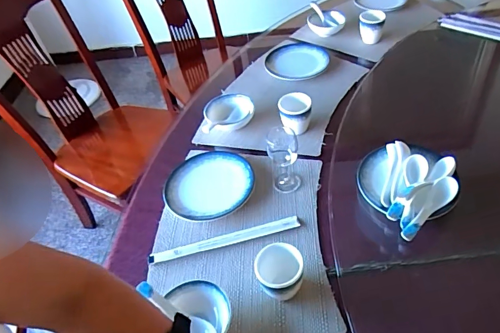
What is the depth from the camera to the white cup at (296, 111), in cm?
87.0
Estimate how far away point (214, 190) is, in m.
0.775
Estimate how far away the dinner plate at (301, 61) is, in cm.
109.4
